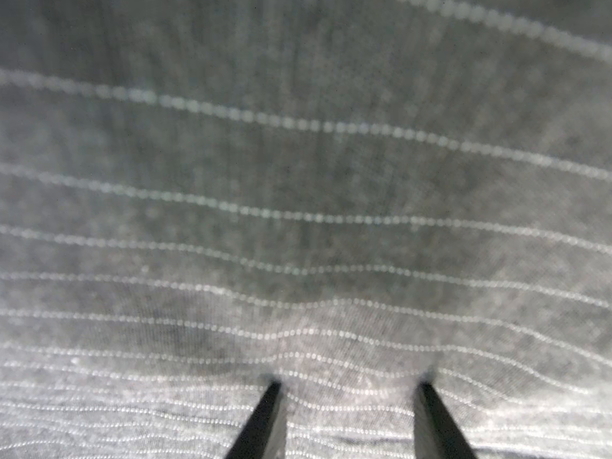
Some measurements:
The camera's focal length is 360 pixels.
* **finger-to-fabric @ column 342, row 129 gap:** 7.6 cm
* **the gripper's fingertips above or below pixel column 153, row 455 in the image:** above
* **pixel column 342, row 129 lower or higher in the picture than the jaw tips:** higher
